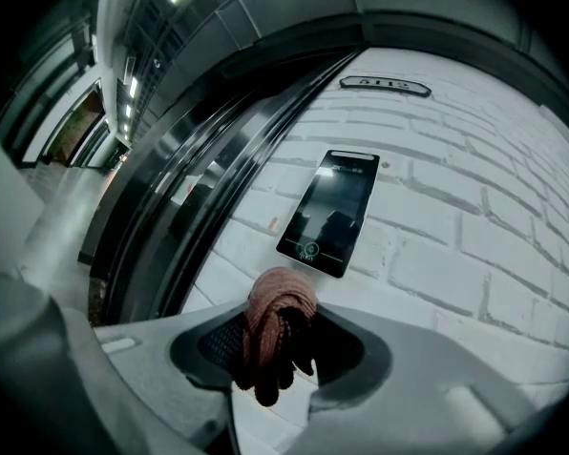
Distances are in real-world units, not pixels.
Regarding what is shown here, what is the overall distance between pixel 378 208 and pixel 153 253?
3.176 ft

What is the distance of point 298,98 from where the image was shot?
11.25 inches

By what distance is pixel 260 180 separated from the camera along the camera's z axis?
0.799 feet

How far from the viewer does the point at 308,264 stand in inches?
5.17

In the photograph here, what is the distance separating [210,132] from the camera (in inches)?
34.37

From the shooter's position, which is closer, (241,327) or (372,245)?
(241,327)

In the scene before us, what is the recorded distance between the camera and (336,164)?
170 mm

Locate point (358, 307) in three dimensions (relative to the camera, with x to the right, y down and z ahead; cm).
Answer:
(7.3, 7.9, 12.3)

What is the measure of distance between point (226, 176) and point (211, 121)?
1.220m

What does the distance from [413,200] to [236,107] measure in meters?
1.357

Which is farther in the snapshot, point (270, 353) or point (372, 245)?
point (372, 245)

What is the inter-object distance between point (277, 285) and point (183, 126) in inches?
90.44

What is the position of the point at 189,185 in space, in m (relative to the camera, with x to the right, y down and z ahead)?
(-0.570, -0.254, 0.757)

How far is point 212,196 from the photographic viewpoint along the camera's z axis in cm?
21.2

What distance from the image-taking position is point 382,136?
0.637 ft

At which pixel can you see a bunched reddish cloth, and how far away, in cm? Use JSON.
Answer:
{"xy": [277, 321], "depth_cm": 7.5}

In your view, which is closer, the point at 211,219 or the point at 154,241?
the point at 211,219

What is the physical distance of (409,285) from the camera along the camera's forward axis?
0.369 ft
